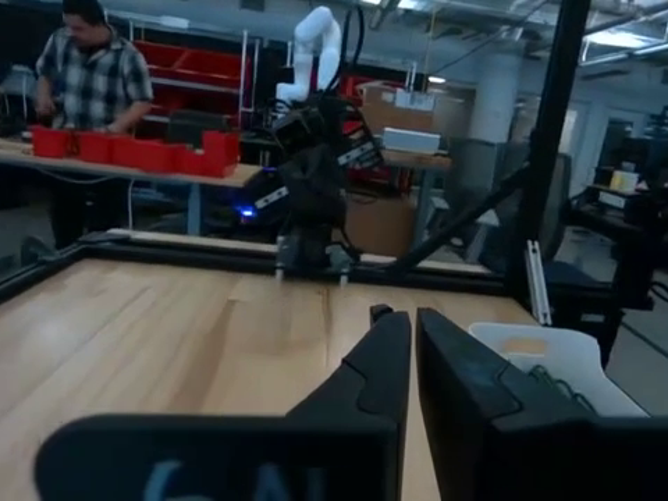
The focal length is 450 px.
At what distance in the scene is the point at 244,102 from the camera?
354.2cm

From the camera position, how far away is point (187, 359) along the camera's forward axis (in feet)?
1.616

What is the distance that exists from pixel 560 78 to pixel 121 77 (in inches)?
88.36

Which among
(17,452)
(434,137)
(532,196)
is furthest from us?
(434,137)

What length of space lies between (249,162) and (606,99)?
12.023ft

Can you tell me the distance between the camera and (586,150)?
435.1cm

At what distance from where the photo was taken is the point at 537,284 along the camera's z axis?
28.41 inches

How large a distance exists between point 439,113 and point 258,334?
226.9 cm

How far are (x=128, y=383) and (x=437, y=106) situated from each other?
7.859 ft

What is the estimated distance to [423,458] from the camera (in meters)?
0.376

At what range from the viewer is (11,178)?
3.375 metres

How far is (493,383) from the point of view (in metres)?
0.067

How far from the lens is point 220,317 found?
0.596m

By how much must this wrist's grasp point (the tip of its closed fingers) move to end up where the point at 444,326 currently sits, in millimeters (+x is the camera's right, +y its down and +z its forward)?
(2, -4, -17)

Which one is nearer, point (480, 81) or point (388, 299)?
point (388, 299)

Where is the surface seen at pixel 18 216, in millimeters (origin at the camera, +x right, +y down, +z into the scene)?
(-2200, -239, 3367)

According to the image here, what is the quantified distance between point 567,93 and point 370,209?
1725mm

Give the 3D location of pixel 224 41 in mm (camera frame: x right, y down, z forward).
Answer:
(-871, -1690, 3735)

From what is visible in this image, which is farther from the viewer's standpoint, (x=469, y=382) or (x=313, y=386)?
(x=313, y=386)

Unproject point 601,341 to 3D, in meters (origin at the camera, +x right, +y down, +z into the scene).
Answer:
(0.521, 0.177, 0.825)

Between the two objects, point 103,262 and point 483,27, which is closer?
point 103,262

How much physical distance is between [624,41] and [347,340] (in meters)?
5.066

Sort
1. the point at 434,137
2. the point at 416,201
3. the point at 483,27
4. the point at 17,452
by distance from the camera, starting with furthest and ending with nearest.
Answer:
the point at 483,27 > the point at 416,201 > the point at 434,137 > the point at 17,452

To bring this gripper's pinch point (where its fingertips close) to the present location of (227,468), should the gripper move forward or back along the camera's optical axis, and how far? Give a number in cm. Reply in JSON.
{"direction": "back", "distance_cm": 7.2}

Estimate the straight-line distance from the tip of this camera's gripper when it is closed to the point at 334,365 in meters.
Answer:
0.417

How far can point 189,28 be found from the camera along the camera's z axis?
373.2 cm

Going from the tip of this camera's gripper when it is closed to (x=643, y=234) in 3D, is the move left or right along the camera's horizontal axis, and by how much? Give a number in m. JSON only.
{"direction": "right", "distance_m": 0.542}
